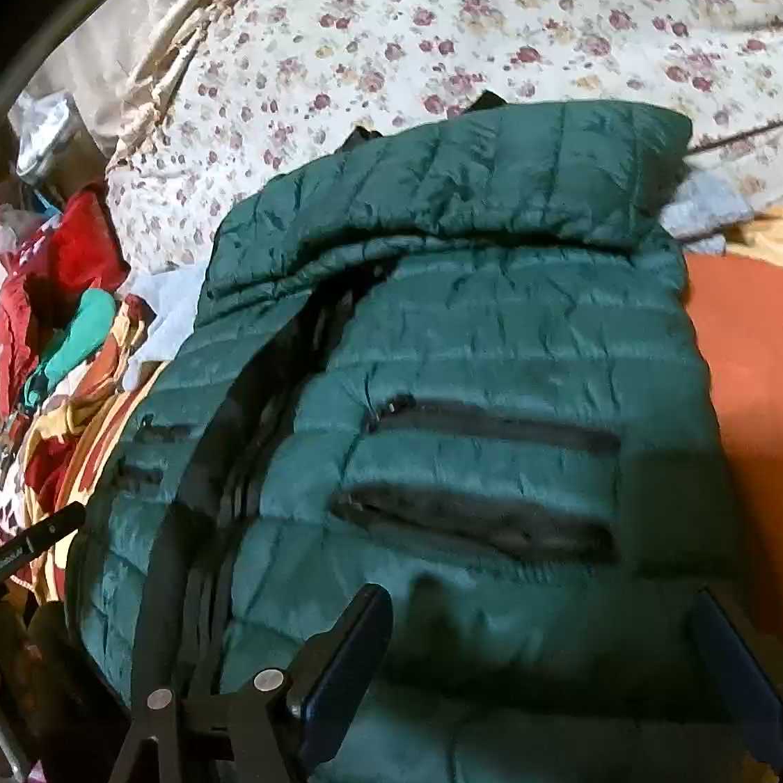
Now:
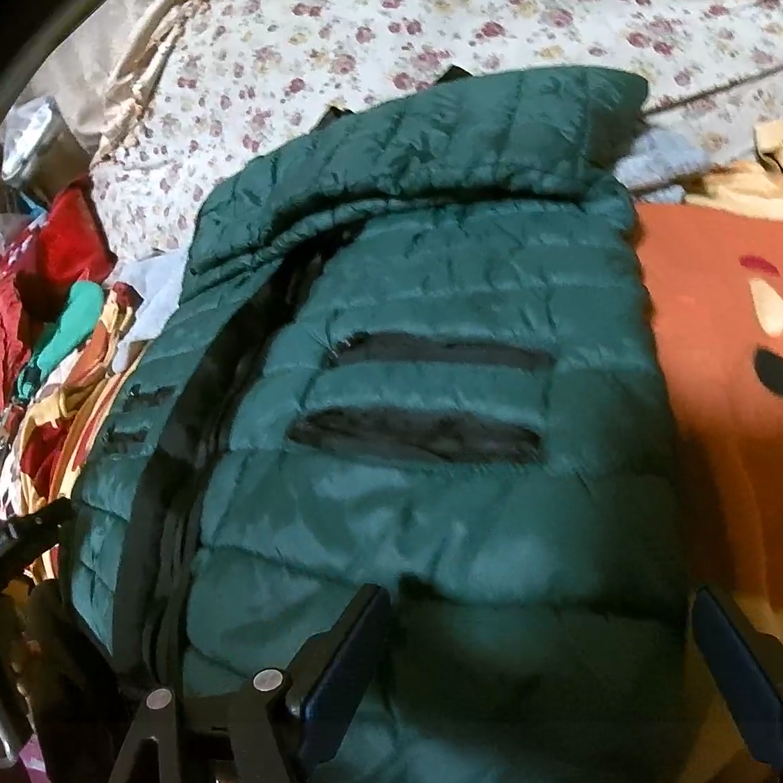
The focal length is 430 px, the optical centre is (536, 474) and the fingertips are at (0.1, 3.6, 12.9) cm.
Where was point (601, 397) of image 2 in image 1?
[670, 487]
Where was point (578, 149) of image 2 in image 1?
[629, 197]
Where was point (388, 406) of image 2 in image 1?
[443, 489]
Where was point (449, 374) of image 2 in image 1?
[510, 456]
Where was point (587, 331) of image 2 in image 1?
[651, 412]
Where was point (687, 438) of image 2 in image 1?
[751, 530]
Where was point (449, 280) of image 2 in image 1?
[501, 341]
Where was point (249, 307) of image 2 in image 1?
[274, 346]
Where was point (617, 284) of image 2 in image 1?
[678, 357]
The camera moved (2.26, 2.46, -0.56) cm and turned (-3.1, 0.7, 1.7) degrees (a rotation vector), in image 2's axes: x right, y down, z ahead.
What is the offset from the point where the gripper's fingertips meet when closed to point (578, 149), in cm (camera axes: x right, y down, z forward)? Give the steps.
Same point in image 1: (629, 197)
Lens distortion: too large to triangulate
Depth by eye ≈ 21.6 cm
Right of the camera ≈ 2.7 cm
Down from the camera ≈ -20.8 cm
From the fingertips = (right, down, depth) - fingertips = (2.7, -20.8, 21.6) - (0.1, 3.6, 12.9) = (2.6, -24.4, 8.7) cm
Between the fingers? no
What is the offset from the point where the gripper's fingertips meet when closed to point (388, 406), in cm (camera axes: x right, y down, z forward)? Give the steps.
Same point in image 1: (443, 489)
Lens distortion: small
Without the rotation = (443, 489) rotated by (3.1, -0.7, -1.7) degrees = (438, 469)
Parallax in y = 469 - 406 = 63 px
Pixels from centre = 469 - 474 = -5 px
Depth = (focal length · move down - pixels from centre · move ahead) / parallax = (430 · 2.46 - (-5) · (-0.56)) / 63 = (1057.8 - 2.8) / 63 = 1055 / 63 = 16.7 cm
Right of the camera ≈ -6.1 cm
Down from the camera ≈ -2.8 cm
From the fingertips = (right, down, depth) - fingertips = (-6.1, -2.8, 16.7) - (0.1, 3.6, 12.9) = (-6.2, -6.4, 3.8) cm
Between the fingers? no
